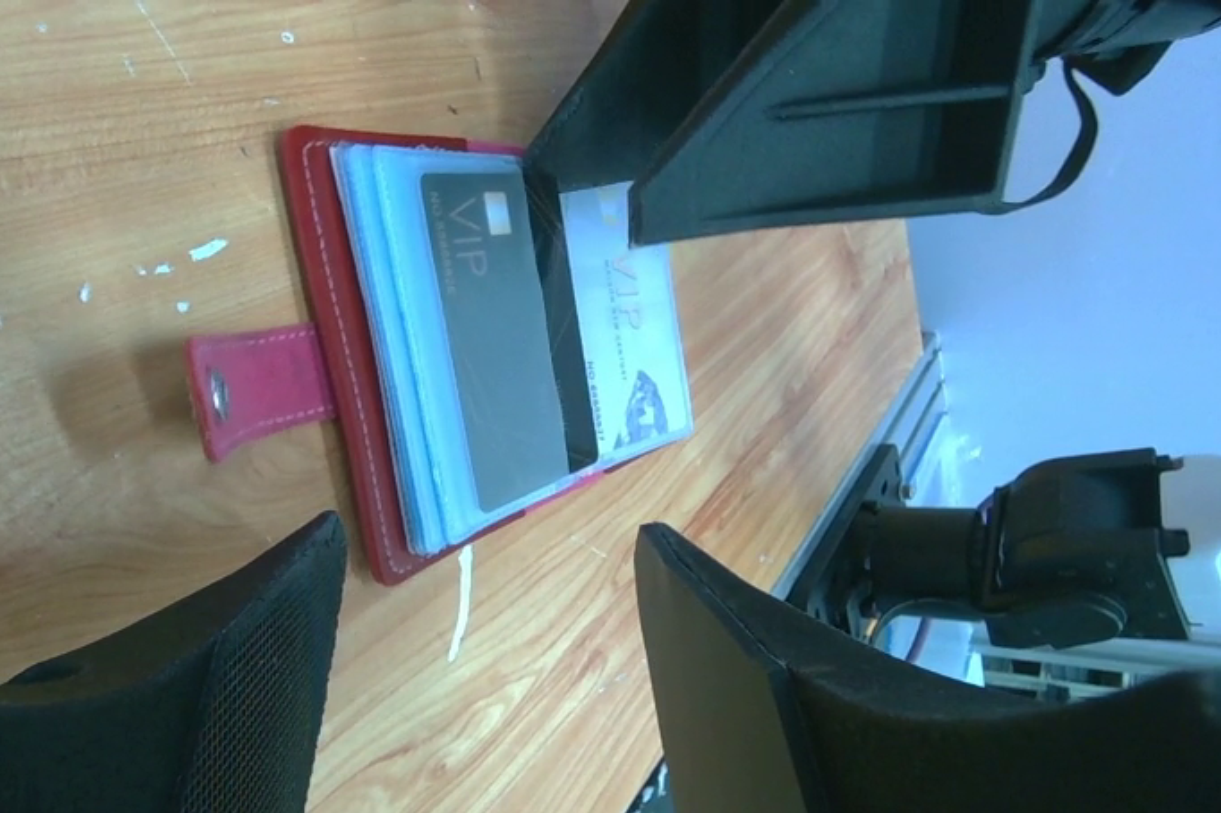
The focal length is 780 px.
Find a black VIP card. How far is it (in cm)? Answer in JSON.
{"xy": [475, 201], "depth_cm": 19.7}
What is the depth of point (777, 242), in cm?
38.6
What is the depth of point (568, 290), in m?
0.226
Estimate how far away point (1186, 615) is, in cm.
33.4
